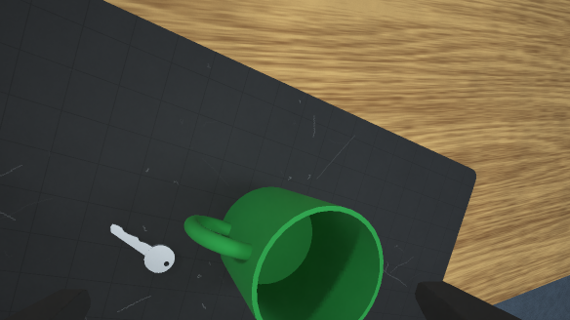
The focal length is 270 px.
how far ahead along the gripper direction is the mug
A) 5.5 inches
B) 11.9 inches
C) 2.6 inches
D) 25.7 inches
A
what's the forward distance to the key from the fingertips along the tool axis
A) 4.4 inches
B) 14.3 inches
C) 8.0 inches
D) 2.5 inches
A
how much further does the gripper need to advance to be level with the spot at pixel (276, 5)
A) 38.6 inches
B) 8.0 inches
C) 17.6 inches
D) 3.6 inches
B
